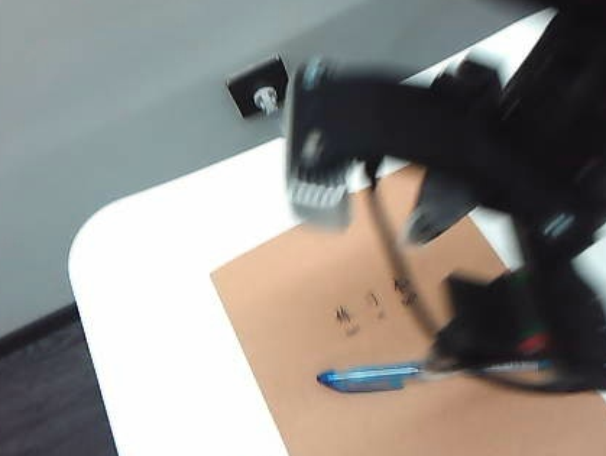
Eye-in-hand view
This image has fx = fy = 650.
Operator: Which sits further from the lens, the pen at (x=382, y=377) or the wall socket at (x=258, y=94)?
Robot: The wall socket
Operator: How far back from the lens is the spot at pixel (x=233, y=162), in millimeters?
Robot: Approximately 523 mm
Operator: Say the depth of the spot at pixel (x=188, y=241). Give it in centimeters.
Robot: Approximately 49.9 cm
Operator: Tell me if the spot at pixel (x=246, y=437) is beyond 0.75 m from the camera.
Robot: No
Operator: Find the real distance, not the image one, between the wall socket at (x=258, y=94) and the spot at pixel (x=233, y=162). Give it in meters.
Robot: Approximately 0.455 m
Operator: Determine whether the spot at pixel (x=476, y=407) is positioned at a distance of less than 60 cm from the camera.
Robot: Yes
